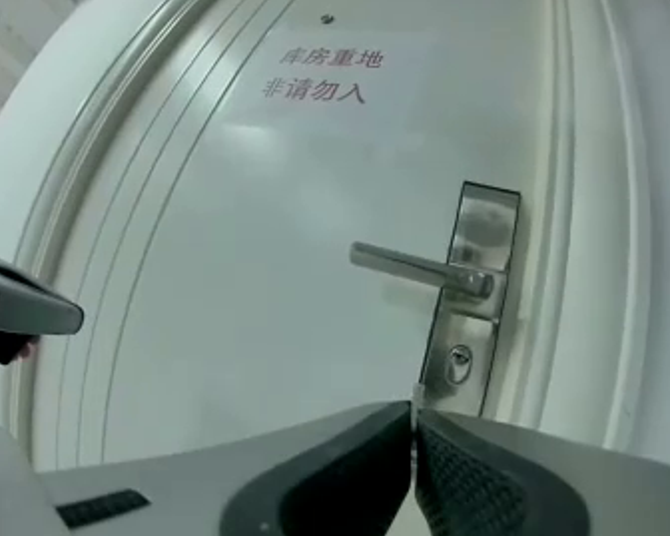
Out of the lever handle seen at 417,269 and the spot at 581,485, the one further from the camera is the lever handle seen at 417,269.
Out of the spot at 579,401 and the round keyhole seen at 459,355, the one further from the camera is the round keyhole seen at 459,355.
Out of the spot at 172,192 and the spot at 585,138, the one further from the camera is the spot at 172,192.
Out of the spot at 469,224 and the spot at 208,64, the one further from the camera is the spot at 208,64.
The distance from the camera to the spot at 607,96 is 24.6 cm.
